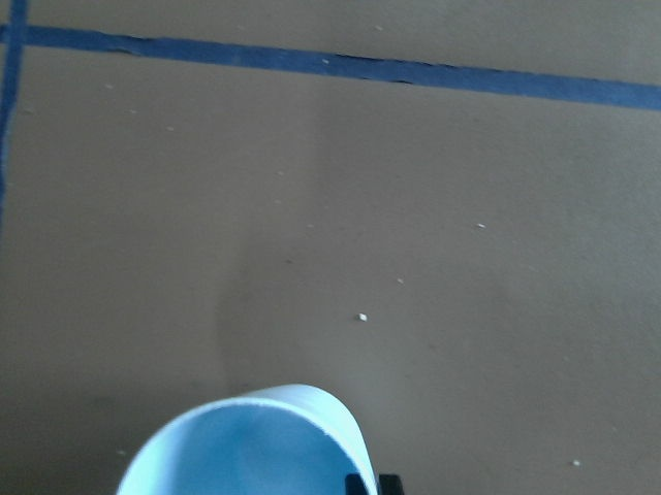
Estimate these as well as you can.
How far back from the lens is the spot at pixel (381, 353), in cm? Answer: approx. 22.5 cm
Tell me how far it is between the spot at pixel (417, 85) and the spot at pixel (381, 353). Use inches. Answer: approx. 5.0 in
